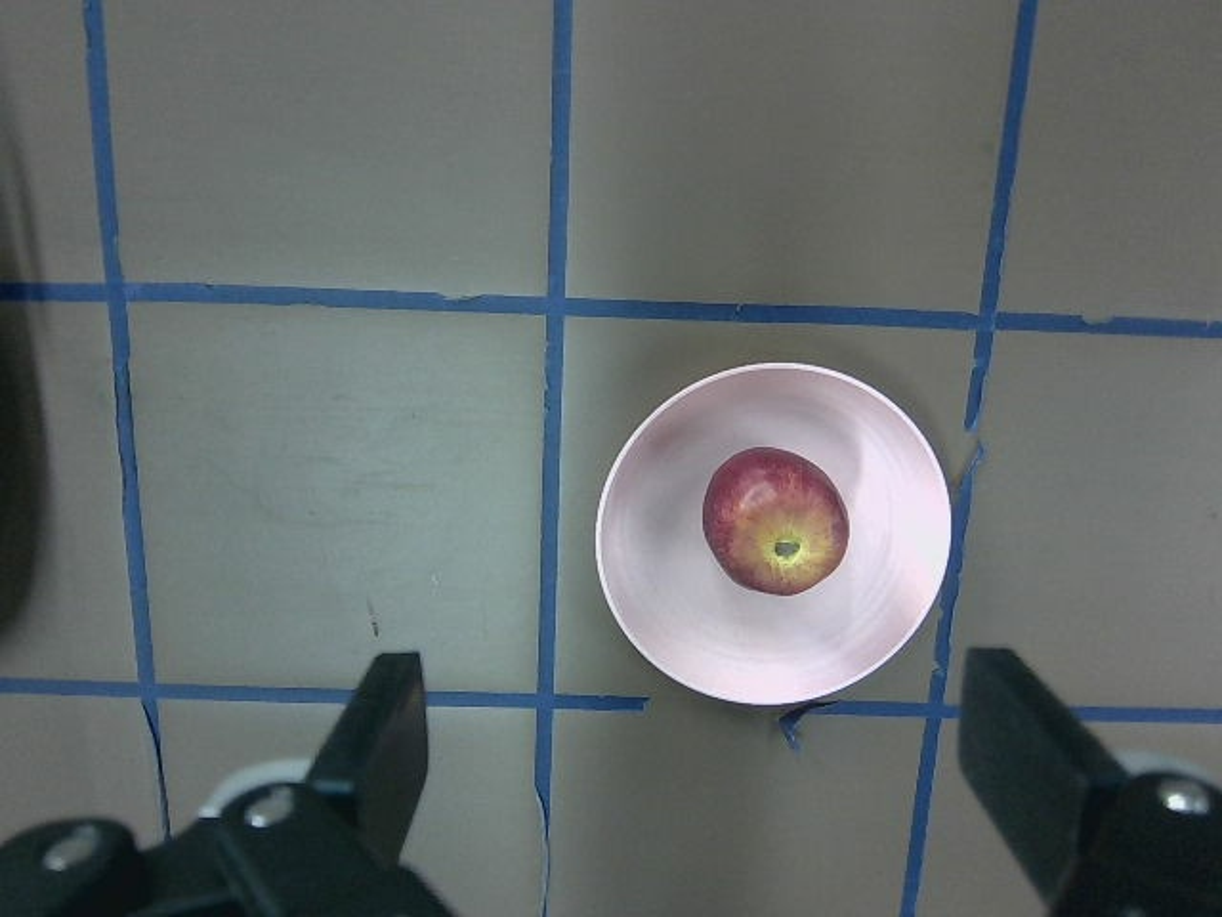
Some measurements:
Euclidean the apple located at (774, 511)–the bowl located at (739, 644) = 119 mm
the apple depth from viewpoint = 436 mm
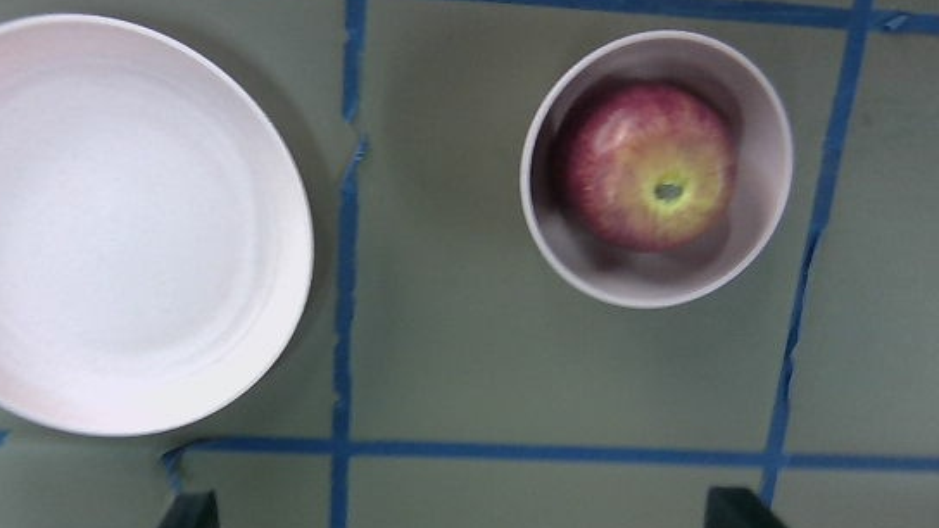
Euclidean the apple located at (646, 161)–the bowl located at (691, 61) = 61 mm
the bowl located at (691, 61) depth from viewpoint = 358 mm
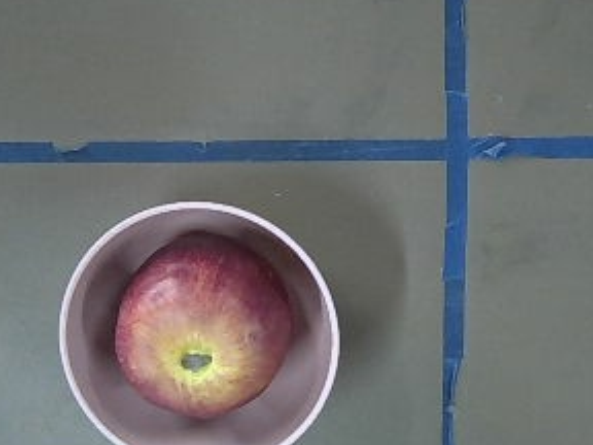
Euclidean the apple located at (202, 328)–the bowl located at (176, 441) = 70 mm
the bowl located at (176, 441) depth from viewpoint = 428 mm
